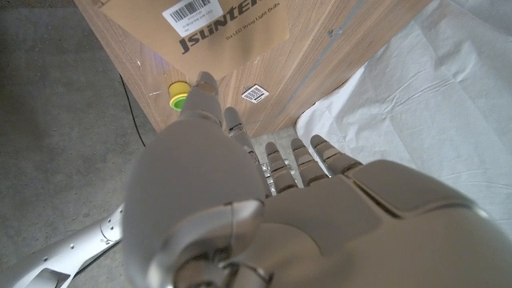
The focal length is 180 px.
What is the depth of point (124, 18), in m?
0.15
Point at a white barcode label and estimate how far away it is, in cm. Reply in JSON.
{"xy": [192, 12], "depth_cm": 16.5}
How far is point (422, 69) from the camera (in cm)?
51.2
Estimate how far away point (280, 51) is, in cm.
40.7
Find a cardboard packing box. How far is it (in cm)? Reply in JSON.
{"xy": [232, 36], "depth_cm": 20.5}
